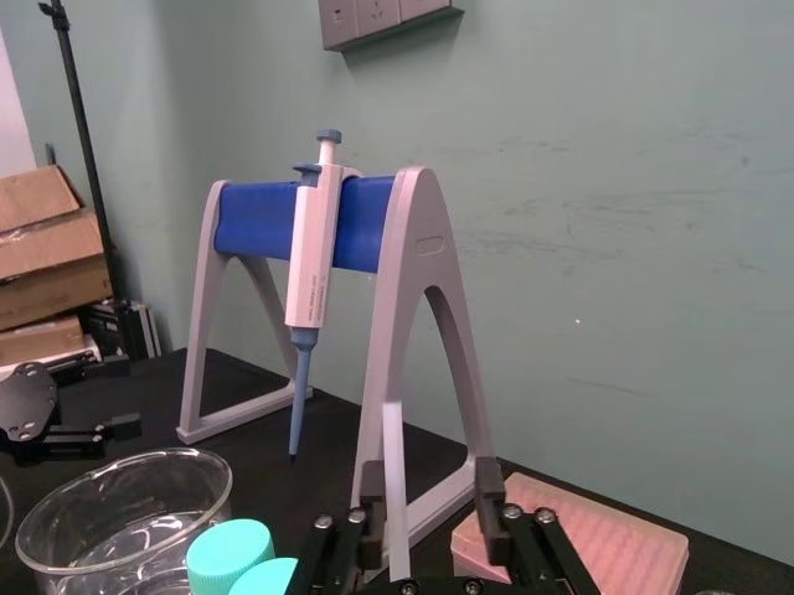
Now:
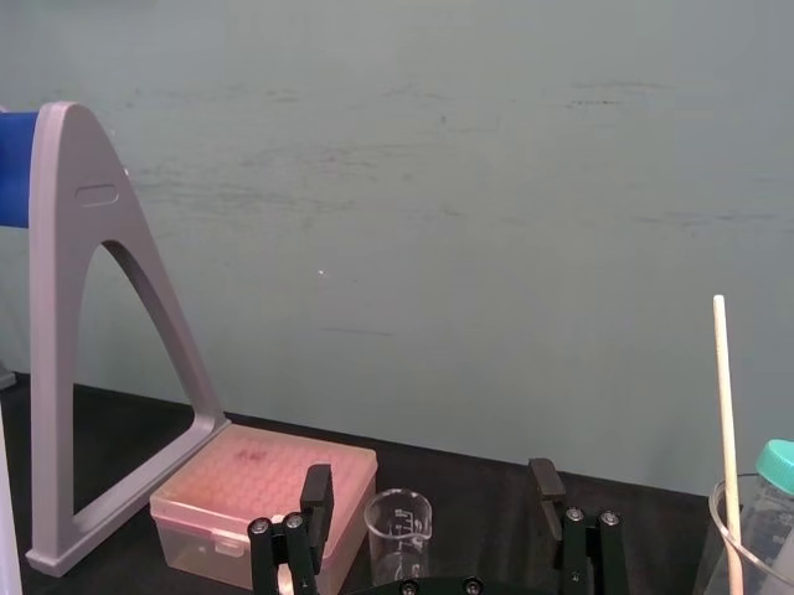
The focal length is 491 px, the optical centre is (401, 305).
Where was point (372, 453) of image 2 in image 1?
[684, 538]
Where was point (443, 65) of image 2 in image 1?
[752, 101]
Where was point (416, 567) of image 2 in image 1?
out of view
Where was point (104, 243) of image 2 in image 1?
[427, 288]
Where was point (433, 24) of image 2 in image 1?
[743, 57]
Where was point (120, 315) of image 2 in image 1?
hidden
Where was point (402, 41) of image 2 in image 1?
[699, 81]
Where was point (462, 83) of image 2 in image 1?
[776, 119]
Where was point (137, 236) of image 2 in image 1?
[452, 282]
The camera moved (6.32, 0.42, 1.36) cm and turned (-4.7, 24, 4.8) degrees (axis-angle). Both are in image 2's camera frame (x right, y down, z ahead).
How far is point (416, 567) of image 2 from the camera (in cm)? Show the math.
Match in image 1: out of view, so can't triangulate
Depth ≈ 28.3 cm
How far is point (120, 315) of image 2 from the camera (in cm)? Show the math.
Match in image 1: hidden, so can't triangulate
Depth ≈ 83.0 cm
